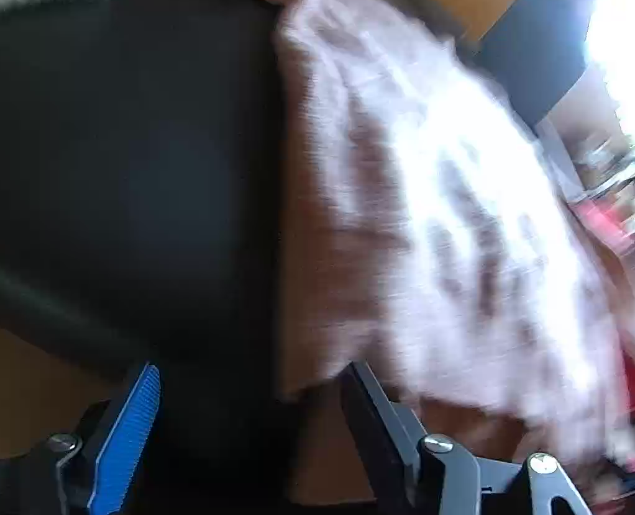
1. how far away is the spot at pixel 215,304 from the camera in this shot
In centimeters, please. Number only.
13.9
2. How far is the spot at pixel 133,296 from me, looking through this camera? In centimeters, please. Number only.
12.3
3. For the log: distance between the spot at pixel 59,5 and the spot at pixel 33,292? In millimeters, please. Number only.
183
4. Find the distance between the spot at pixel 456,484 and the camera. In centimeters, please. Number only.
6.2
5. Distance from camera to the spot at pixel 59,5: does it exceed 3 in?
yes
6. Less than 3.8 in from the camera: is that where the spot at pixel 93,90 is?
no
